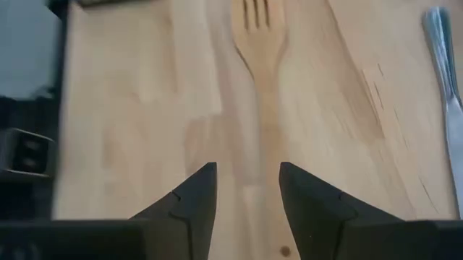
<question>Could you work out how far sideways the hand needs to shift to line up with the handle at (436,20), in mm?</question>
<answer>Right 194 millimetres.</answer>
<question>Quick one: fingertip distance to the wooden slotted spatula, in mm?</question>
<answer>222 millimetres.</answer>
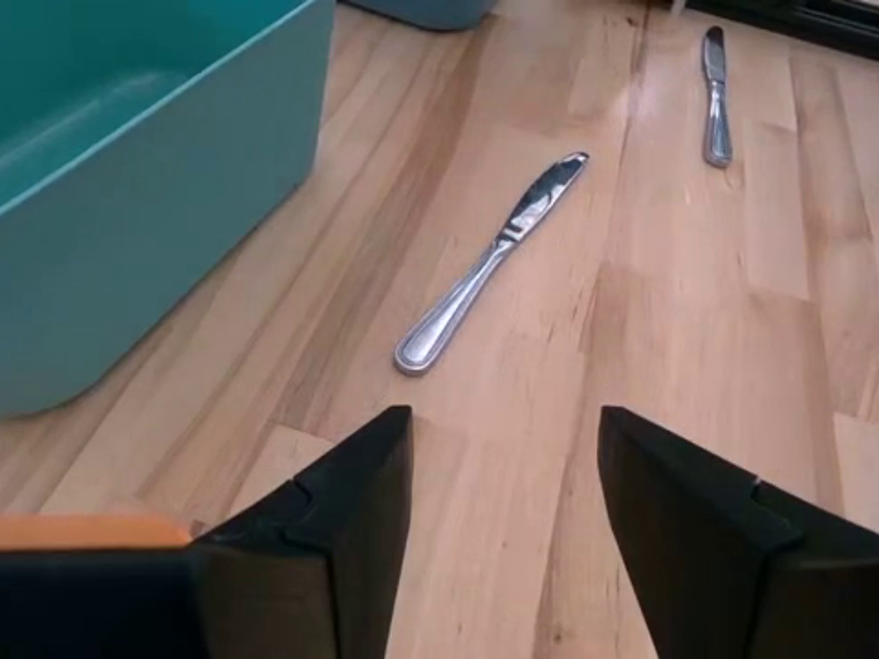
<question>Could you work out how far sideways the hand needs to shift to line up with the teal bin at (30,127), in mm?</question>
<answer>Left 257 millimetres.</answer>
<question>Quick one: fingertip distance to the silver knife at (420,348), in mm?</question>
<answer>189 millimetres.</answer>
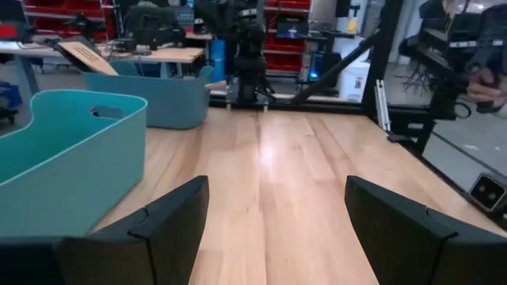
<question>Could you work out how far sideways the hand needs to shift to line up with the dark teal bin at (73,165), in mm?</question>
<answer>Left 183 millimetres.</answer>
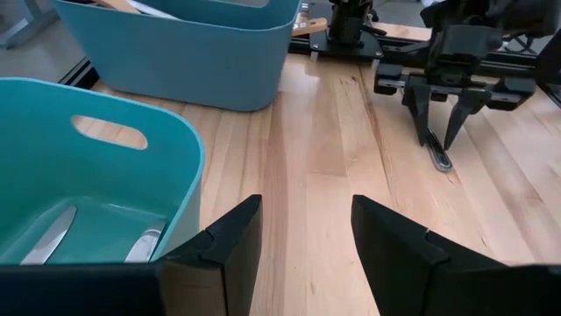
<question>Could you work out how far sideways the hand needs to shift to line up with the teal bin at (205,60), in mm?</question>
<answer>Left 95 millimetres.</answer>
